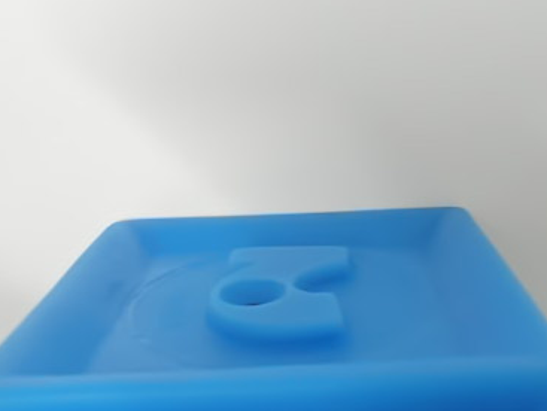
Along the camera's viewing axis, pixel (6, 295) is 12 cm out.
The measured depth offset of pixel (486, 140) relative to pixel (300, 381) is 4 cm.
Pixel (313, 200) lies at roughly 11 cm from the camera.
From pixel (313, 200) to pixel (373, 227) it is 1 cm.
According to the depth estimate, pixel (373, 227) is 11 cm from the camera.
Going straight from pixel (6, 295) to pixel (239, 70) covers 5 cm.
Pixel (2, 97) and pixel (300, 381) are 6 cm apart.
